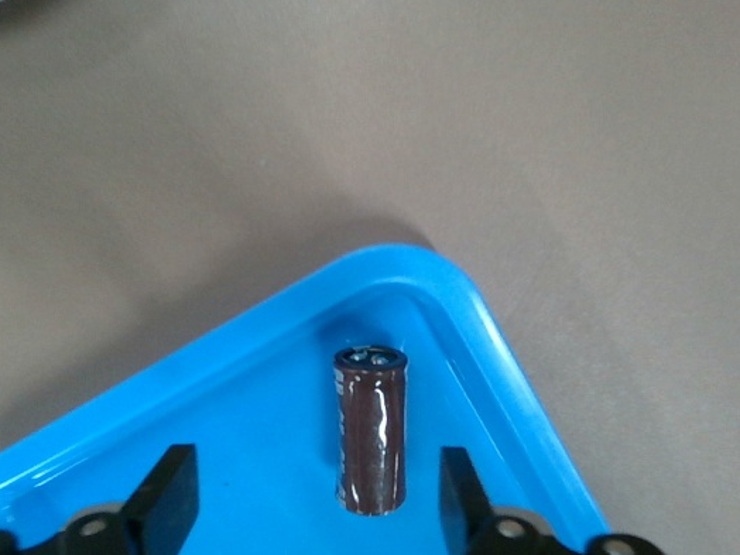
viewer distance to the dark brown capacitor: 21.0 centimeters.
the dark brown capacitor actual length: 6.7 centimeters.
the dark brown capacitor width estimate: 2.5 centimeters.
